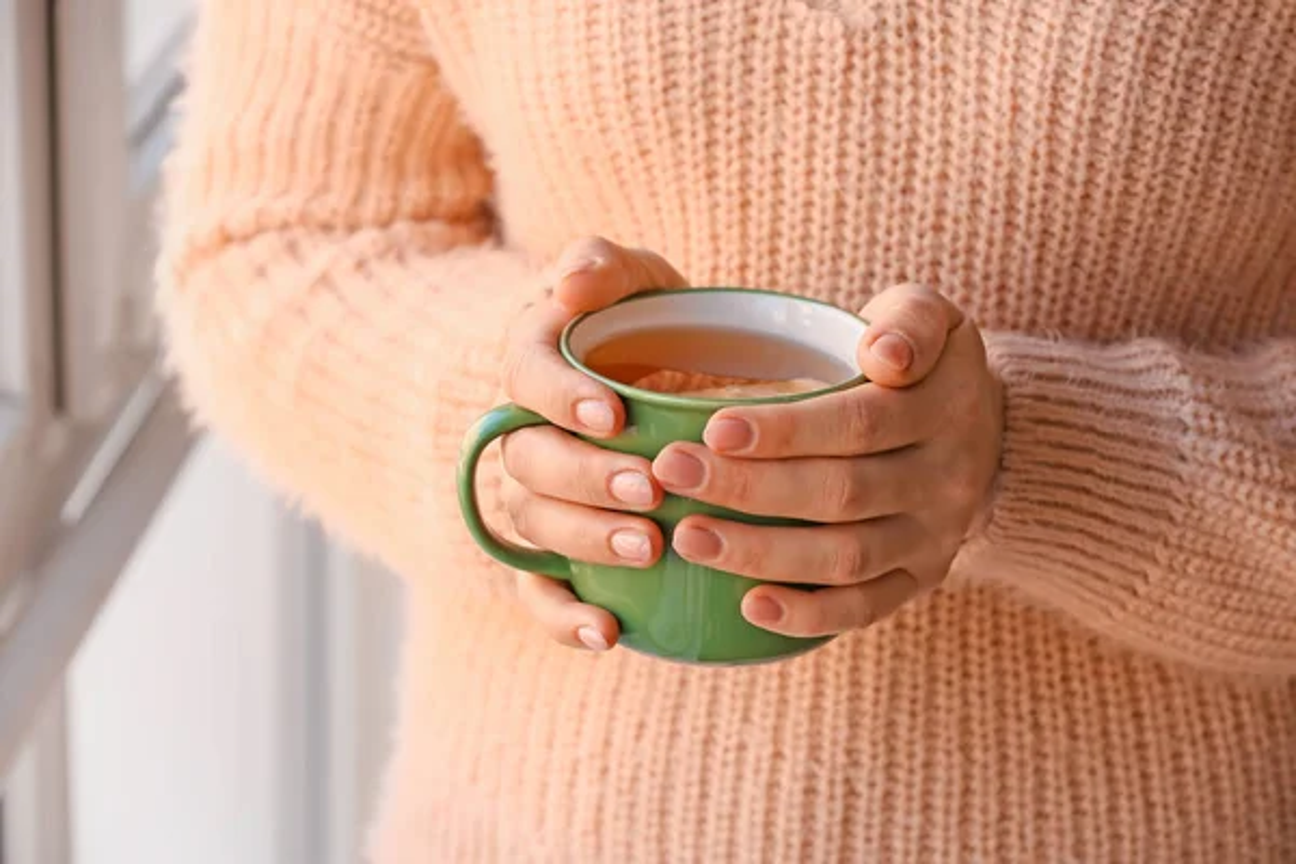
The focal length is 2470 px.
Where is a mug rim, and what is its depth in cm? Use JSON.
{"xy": [687, 398], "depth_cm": 68.1}
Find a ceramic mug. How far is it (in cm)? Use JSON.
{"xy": [653, 422], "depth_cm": 68.7}
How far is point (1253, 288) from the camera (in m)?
0.876
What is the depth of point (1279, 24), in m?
0.824
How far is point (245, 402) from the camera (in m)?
0.933
